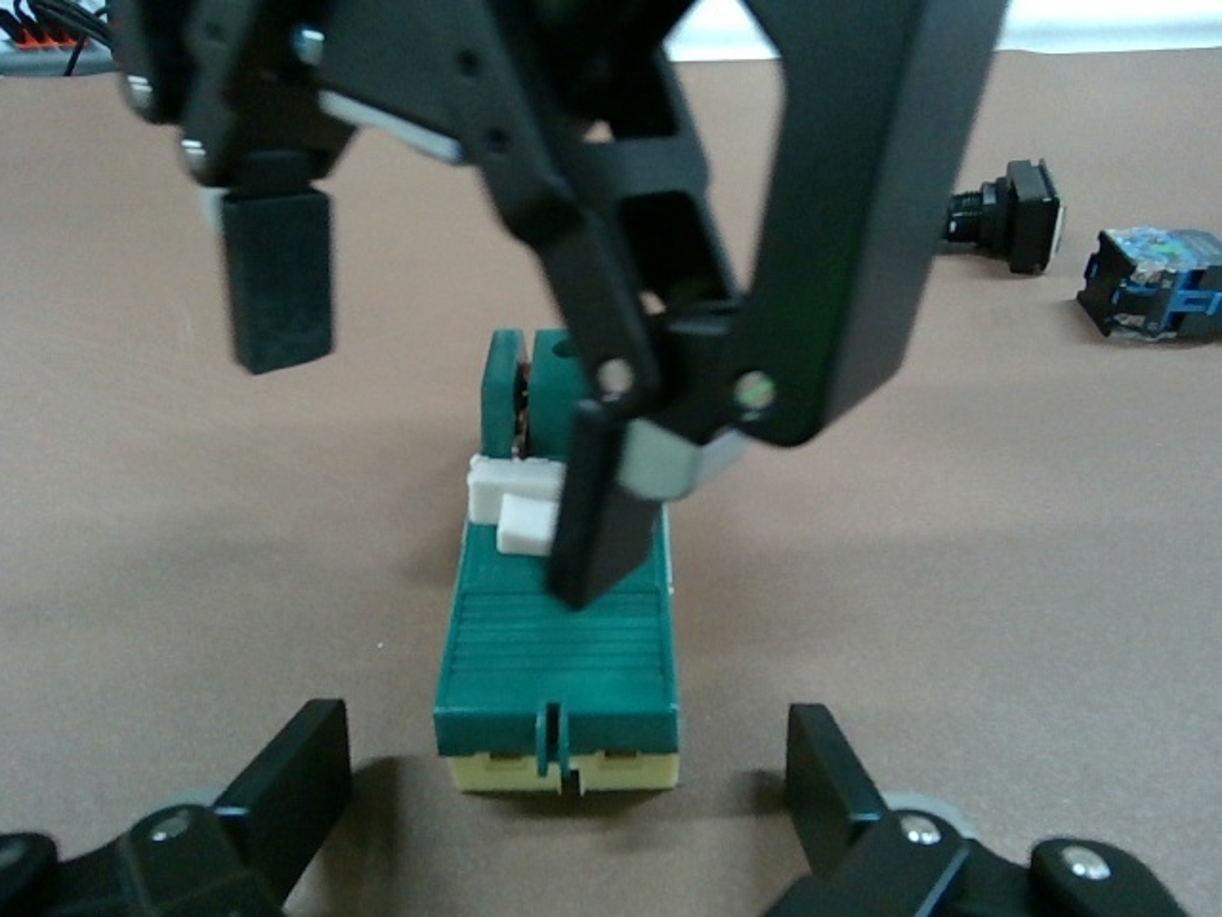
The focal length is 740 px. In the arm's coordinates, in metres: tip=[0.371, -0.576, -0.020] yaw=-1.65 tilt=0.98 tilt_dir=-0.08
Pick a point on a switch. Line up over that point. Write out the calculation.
Switch: pixel (558, 621)
Where the gripper would land: (570, 746)
Error right in the image ≈ 0.000 m
Error up in the image ≈ 0.002 m
Image right, in the arm's axes = (cos(yaw), sin(yaw)) = (cos(-1.65), sin(-1.65)) = (-0.079, -0.997)
Image up, in the arm's axes = (-sin(yaw), cos(yaw)) = (0.997, -0.079)
Move = error right × image right + error up × image up = 0.000 × (-0.079, -0.997) + 0.002 × (0.997, -0.079) = (0.002, 0.000) m
Target = tip + move = (0.371, -0.576) + (0.002, 0.000) = (0.373, -0.576) m
Distance to move = √(0.002² + 0.000²) = 0.002 m
Lined up already (within 0.02 m)? 0.002 < 0.02, so yes
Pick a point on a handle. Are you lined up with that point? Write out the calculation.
Handle: pixel (512, 501)
Where the gripper would land: (570, 746)
Error right in the image ≈ -0.008 m
Error up in the image ≈ 0.018 m
Image right, in the arm's axes = (cos(yaw), sin(yaw)) = (cos(-1.65), sin(-1.65)) = (-0.079, -0.997)
Image up, in the arm's axes = (-sin(yaw), cos(yaw)) = (0.997, -0.079)
Move = error right × image right + error up × image up = -0.008 × (-0.079, -0.997) + 0.018 × (0.997, -0.079) = (0.019, 0.007) m
Target = tip + move = (0.371, -0.576) + (0.019, 0.007) = (0.390, -0.569) m
Distance to move = √(0.019² + 0.007²) = 0.02025 m
Lined up (within 0.02 m)? 0.02025 ≥ 0.02, so no
